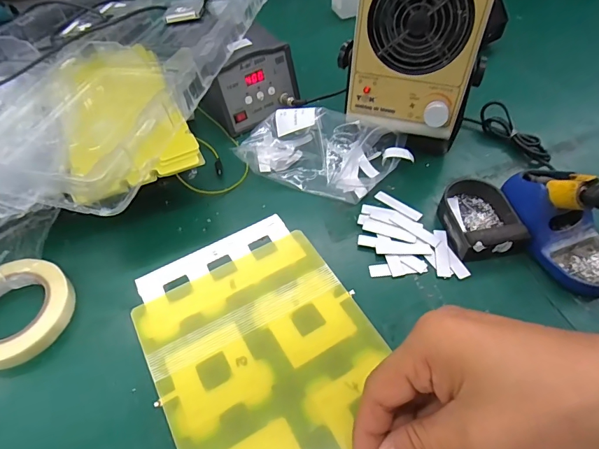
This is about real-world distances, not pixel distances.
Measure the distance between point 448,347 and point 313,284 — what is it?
12.5 centimetres

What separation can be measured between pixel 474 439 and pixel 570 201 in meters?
0.329

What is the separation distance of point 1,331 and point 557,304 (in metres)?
0.599

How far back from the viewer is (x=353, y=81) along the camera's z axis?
0.503 m

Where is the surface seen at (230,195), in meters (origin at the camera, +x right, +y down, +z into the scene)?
(-0.092, -0.039, 0.529)

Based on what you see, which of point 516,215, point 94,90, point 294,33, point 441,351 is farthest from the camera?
point 294,33

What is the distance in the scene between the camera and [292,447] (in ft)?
0.738

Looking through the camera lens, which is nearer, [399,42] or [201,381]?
[201,381]

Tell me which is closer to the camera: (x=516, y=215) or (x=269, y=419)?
(x=269, y=419)

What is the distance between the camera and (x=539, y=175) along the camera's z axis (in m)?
0.457

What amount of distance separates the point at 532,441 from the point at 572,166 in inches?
19.28

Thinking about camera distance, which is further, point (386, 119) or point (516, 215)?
point (386, 119)

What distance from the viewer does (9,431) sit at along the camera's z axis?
1.212ft

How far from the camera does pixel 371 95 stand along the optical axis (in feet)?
1.662

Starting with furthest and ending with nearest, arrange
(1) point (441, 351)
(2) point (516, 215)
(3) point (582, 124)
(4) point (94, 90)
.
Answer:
(3) point (582, 124)
(4) point (94, 90)
(2) point (516, 215)
(1) point (441, 351)

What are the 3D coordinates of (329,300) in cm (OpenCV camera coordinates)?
(2.1, 5.3, 28.0)

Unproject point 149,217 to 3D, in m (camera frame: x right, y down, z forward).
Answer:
(-0.196, -0.010, 0.520)

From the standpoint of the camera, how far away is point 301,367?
253 millimetres

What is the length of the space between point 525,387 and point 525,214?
0.337m

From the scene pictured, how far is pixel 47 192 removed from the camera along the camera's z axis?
0.396 metres

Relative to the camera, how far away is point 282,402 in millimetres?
240

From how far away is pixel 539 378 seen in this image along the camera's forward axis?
6.34 inches

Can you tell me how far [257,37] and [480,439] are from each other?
56.8cm
